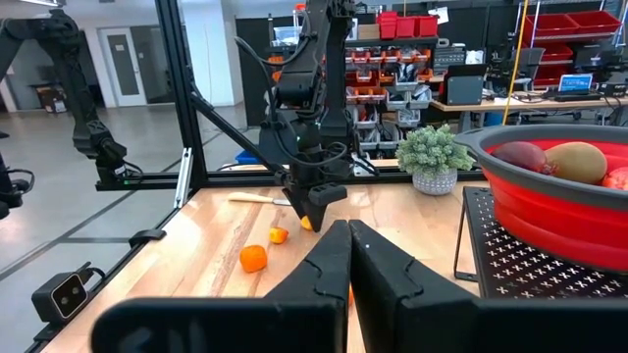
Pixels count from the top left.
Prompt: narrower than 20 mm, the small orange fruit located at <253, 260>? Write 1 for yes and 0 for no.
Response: 0

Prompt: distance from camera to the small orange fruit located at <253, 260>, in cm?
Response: Somewhere near 48.0 cm.

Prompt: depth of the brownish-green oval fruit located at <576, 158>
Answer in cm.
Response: I'd estimate 28.3 cm.

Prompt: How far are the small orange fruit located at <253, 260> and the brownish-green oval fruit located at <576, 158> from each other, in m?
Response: Around 0.410 m, point to point.

